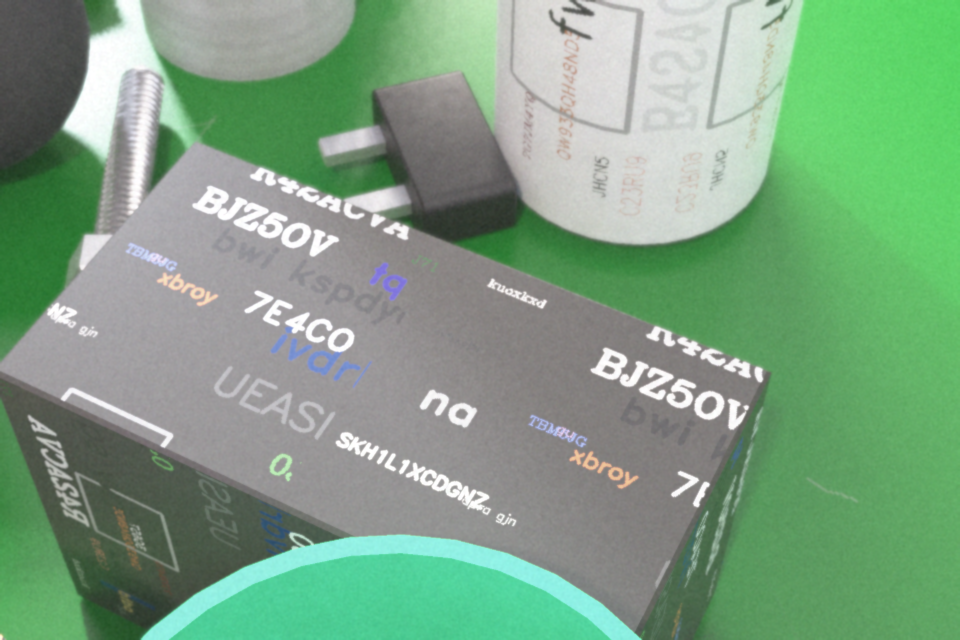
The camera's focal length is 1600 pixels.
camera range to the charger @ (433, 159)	39.3 centimetres
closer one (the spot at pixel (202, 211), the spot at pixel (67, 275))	The spot at pixel (202, 211)
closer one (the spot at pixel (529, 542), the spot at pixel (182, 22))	The spot at pixel (529, 542)
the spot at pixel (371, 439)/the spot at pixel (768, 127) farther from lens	The spot at pixel (768, 127)
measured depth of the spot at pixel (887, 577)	34.2 centimetres
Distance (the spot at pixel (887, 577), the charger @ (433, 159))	14.6 centimetres
